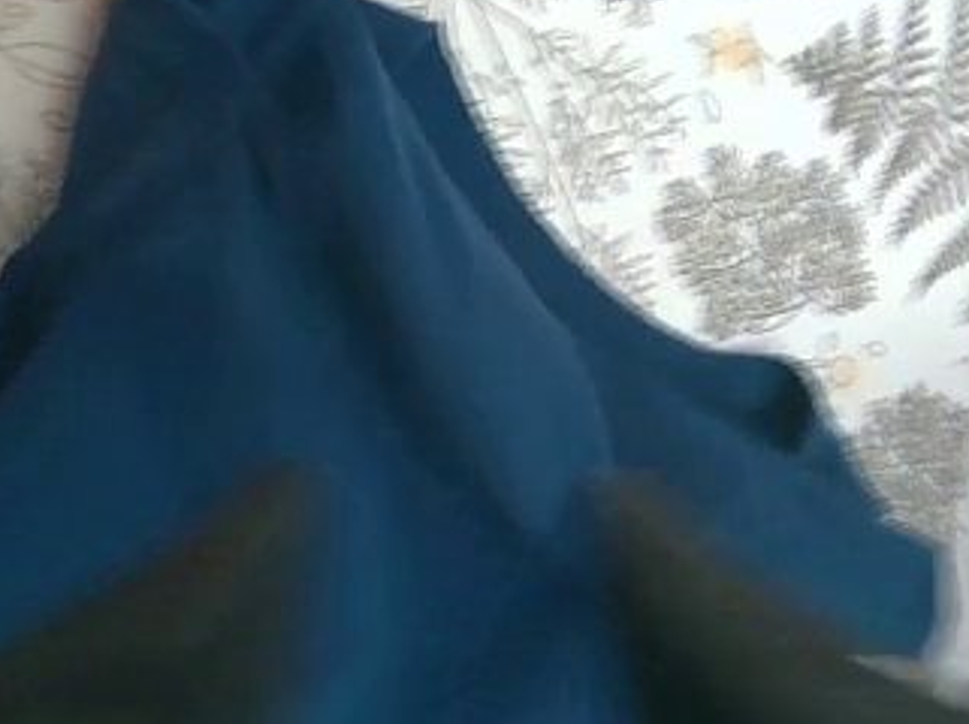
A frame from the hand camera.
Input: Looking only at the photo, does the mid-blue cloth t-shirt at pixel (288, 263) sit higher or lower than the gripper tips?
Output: higher
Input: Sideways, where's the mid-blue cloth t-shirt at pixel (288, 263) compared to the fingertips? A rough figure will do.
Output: 33 mm left
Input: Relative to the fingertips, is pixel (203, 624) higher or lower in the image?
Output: lower
